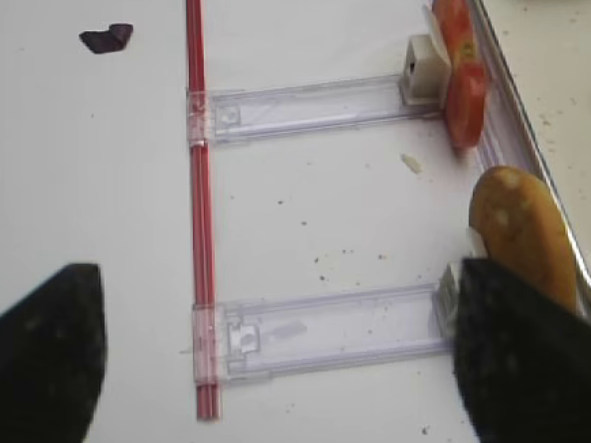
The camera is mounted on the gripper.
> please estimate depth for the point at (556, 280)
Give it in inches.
10.3 in
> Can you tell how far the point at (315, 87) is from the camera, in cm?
41.2 cm
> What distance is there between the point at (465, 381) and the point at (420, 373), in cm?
21.7 cm
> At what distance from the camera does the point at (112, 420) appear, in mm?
325 mm
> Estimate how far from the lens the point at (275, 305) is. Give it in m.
0.348 m
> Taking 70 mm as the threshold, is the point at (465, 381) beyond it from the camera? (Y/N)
Y
